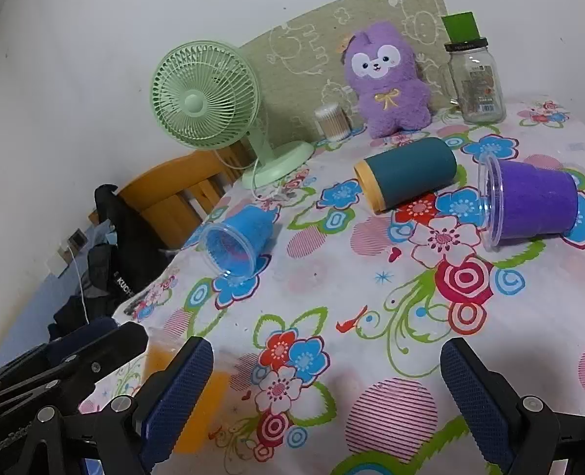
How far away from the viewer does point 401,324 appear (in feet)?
0.667

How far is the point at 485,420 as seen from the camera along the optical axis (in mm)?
60

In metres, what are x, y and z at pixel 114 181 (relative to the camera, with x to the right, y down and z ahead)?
(-0.699, -0.227, 1.013)

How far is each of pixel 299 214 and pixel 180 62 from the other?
13.61 inches

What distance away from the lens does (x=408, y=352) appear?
0.182 metres

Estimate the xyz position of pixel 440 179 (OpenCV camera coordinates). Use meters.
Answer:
(0.159, -0.065, 0.294)

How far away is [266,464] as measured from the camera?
0.162 metres

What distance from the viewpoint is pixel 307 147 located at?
0.615 m

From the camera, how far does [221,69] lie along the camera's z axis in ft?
1.437

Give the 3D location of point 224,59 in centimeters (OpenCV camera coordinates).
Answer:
(-12.1, -29.7, 42.9)

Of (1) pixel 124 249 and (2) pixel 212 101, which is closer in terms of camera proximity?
(2) pixel 212 101

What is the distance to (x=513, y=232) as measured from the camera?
178 millimetres

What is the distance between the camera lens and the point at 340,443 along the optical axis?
154 mm

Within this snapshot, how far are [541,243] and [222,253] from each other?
0.354 metres

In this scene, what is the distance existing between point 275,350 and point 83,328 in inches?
6.20

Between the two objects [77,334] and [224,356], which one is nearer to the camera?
[77,334]

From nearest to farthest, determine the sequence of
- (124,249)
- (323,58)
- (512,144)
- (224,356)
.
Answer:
(224,356)
(512,144)
(323,58)
(124,249)

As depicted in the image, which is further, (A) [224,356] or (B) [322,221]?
(B) [322,221]

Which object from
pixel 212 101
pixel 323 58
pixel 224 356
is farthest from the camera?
pixel 323 58

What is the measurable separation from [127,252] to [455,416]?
1.041 meters

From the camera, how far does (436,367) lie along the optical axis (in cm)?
16.3

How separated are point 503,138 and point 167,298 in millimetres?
544

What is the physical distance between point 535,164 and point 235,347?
1.267 ft
